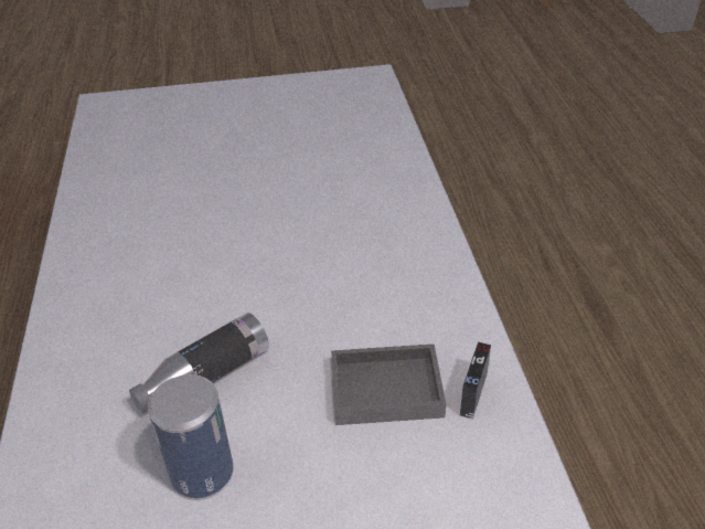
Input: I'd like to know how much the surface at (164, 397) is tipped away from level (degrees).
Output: 0
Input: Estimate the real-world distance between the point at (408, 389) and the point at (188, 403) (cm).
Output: 26.7
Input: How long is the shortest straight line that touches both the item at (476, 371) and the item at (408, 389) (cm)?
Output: 1.6
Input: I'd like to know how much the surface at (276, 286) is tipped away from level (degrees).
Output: 0
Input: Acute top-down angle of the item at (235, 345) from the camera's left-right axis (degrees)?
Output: 40
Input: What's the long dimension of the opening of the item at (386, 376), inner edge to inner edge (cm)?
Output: 10.9
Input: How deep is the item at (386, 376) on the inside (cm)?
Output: 1.8
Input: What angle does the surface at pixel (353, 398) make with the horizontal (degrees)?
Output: 0
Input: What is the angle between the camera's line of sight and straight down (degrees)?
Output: 49
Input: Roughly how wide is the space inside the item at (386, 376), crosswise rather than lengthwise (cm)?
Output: 7.7
